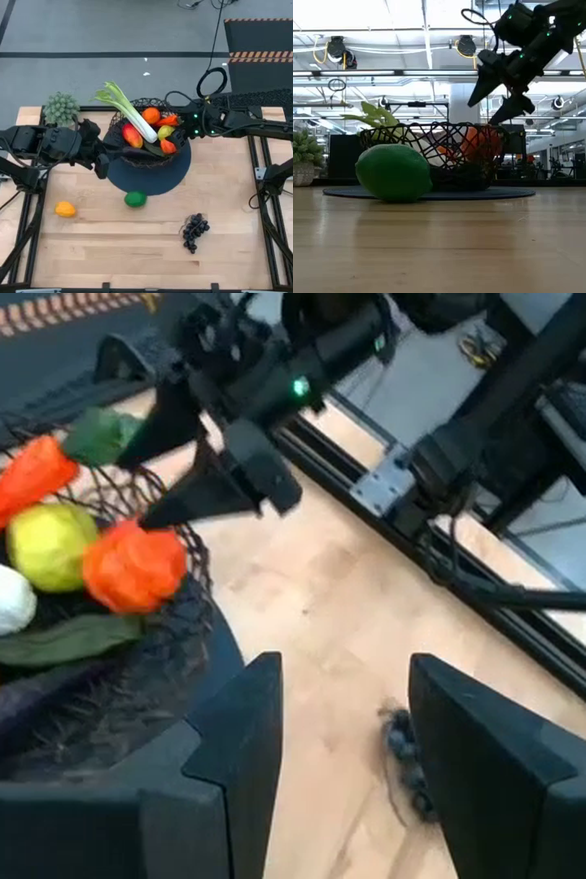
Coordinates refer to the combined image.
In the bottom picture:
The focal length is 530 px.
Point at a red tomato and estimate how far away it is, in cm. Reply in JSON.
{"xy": [135, 565], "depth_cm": 38.4}
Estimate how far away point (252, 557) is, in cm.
58.9
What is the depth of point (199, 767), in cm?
6.3
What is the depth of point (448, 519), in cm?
77.1
